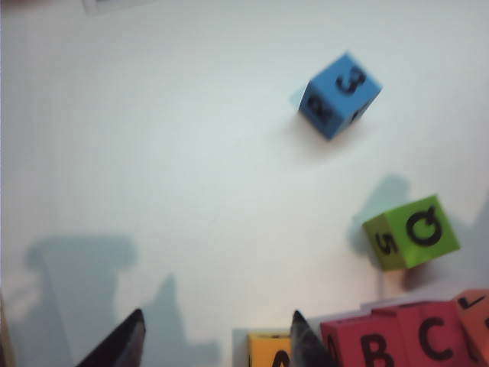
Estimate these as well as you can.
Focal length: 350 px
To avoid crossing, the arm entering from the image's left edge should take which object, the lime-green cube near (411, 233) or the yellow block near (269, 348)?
the yellow block
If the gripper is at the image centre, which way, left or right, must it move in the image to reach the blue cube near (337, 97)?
right
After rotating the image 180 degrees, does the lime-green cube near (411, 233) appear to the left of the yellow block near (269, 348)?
yes
